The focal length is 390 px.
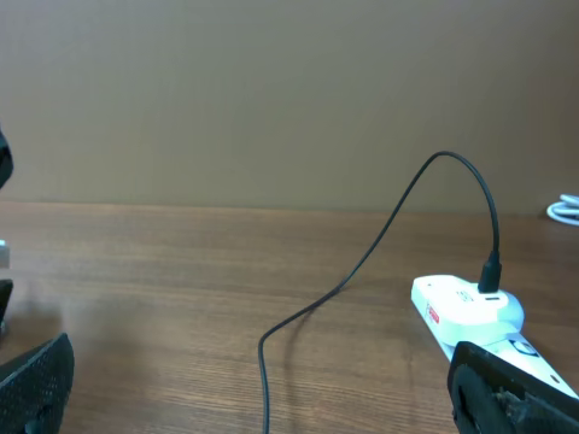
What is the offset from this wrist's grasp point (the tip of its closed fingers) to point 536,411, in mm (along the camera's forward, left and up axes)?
(-25, -49, 1)

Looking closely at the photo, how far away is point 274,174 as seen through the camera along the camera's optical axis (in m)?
0.619

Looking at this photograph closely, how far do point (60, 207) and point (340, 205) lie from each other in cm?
48.3

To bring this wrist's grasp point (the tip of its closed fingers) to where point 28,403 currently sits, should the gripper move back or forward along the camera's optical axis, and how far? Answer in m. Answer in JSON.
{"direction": "back", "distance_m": 0.020}

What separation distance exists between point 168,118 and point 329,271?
1.139 ft

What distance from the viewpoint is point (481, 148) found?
0.569m

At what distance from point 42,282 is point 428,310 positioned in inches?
16.89

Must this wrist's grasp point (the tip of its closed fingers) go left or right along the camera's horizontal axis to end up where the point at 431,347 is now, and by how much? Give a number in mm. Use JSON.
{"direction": "right", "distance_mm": 131}

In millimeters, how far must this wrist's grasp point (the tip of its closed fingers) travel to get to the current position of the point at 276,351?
267

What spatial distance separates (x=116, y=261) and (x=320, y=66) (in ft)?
1.241

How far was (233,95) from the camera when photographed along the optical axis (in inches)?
22.52

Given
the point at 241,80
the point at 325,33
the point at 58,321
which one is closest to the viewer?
the point at 58,321

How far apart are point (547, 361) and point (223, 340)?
27.6cm

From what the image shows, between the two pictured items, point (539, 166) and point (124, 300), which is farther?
point (539, 166)

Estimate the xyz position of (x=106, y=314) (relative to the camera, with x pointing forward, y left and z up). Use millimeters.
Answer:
(395, 191, -101)

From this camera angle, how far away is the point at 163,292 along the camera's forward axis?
1.411 ft

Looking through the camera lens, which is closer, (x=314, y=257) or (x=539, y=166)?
(x=314, y=257)

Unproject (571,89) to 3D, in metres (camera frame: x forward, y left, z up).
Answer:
(0.524, -0.361, 0.164)

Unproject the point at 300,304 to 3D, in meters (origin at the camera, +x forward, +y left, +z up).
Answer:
(0.409, -0.011, -0.091)

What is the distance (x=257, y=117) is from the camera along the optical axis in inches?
22.94

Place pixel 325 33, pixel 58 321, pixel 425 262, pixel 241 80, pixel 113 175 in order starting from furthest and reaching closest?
pixel 113 175
pixel 241 80
pixel 325 33
pixel 425 262
pixel 58 321

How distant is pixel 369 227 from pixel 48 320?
416 millimetres

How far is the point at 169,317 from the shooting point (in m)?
0.389

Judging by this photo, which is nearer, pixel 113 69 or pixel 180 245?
pixel 180 245

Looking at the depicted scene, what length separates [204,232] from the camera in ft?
1.852

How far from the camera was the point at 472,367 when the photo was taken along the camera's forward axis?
8.8 centimetres

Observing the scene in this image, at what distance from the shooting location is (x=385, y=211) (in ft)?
2.026
